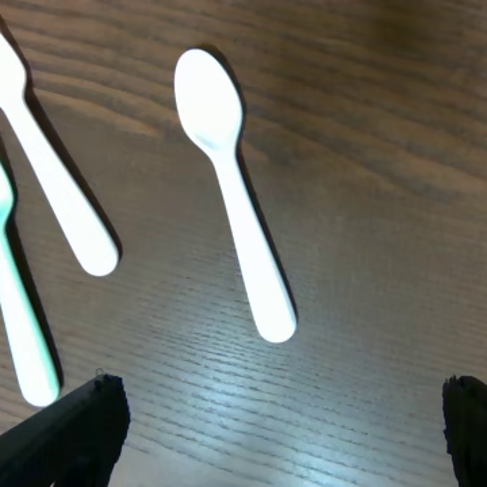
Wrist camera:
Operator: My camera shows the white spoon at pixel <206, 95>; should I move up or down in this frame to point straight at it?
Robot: up
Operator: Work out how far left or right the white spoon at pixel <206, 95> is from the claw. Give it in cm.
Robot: left by 3.8
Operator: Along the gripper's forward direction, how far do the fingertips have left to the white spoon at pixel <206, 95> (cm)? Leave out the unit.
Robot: 17.0
